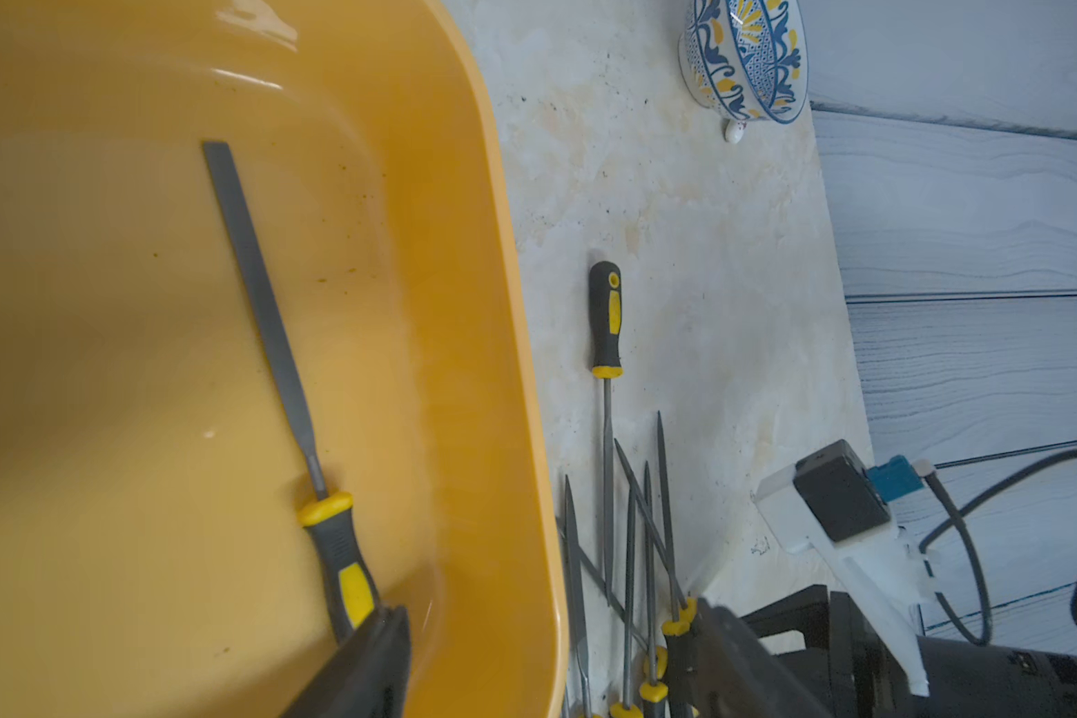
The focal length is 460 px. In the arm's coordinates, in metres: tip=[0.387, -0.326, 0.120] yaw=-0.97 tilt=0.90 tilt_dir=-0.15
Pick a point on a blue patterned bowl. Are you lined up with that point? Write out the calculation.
Blue patterned bowl: pixel (739, 88)
Spot straight below the gripper: (360, 532)
Error right in the picture ≈ 0.223 m
Error up in the picture ≈ 0.244 m
Picture right, in the arm's axes = (cos(yaw), sin(yaw)) = (cos(-0.97), sin(-0.97)) = (0.565, -0.825)
Picture up, in the arm's axes = (-sin(yaw), cos(yaw)) = (0.825, 0.565)
Move = error right * picture right + error up * picture up = 0.223 * (0.565, -0.825) + 0.244 * (0.825, 0.565) = (0.327, -0.046) m
Goal = tip + move = (0.387, -0.326) + (0.327, -0.046) = (0.714, -0.372) m
Distance to move = sqrt(0.327^2 + (-0.046)^2) = 0.330 m
Lined up (within 0.02 m)? 0.330 >= 0.02, so no
